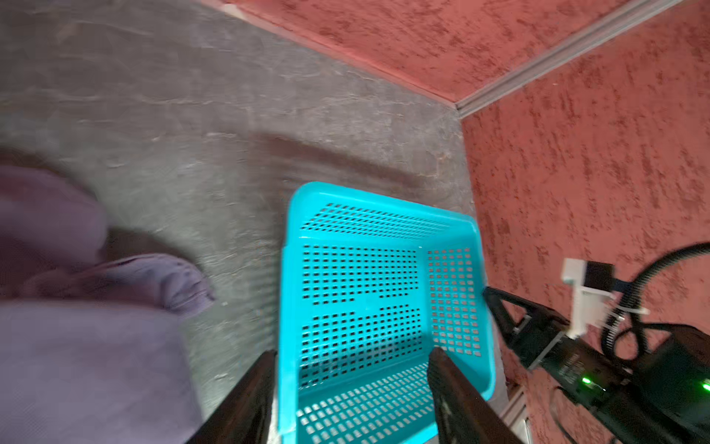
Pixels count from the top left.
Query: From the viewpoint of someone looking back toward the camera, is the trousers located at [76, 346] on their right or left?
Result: right
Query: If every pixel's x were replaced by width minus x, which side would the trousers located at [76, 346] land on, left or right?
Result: right
